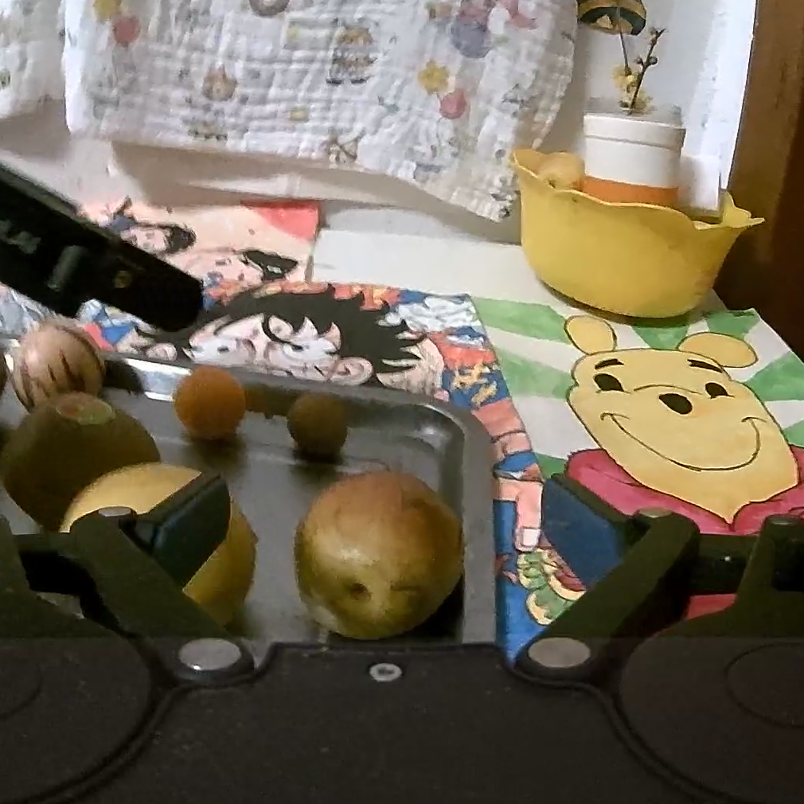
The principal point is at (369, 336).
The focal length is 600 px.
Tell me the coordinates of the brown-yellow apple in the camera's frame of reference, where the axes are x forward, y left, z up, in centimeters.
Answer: (15.3, 0.2, -5.8)
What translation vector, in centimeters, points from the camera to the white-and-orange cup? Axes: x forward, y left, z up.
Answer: (40.3, -18.4, 13.5)
